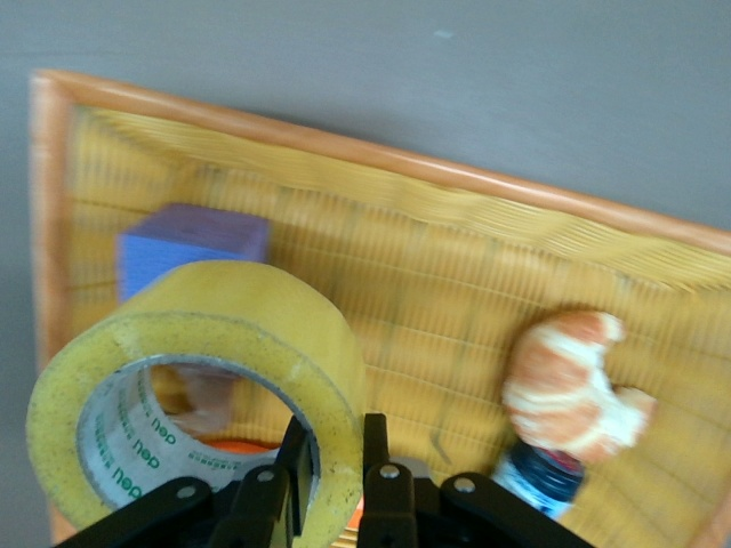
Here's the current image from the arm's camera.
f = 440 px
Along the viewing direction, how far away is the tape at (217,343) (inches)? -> 4.7 in
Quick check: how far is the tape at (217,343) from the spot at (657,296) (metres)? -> 0.265 m
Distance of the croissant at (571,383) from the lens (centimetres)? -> 25.0 cm
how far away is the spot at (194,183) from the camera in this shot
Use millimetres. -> 259 mm
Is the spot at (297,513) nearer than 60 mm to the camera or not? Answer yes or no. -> no
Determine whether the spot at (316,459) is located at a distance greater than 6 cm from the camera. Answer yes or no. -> yes
